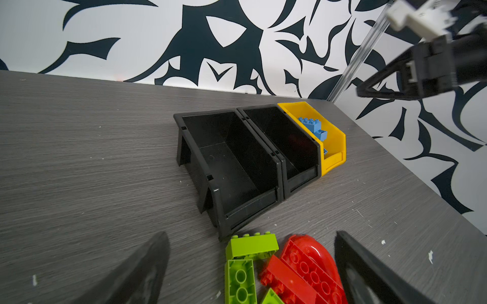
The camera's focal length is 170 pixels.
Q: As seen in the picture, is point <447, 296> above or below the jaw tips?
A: Point <447, 296> appears below the jaw tips in the picture.
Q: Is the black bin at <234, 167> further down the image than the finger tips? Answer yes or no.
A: No.
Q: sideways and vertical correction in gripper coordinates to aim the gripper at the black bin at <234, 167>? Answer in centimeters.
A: To center the black bin at <234, 167> on the tool axis, the gripper moves 2.7 centimeters left and 9.9 centimeters down.
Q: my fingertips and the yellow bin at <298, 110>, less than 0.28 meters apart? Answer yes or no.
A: No
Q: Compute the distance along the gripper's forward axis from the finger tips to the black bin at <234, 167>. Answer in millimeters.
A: Roughly 221 millimeters ahead of the tips.
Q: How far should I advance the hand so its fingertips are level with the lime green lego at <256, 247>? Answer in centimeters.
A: Roughly 7.8 centimeters ahead of the tips.
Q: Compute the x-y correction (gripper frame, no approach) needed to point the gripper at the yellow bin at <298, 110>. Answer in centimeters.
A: To line the gripper up with the yellow bin at <298, 110> in its own frame, it should move 14.3 centimeters right and 4.4 centimeters down.
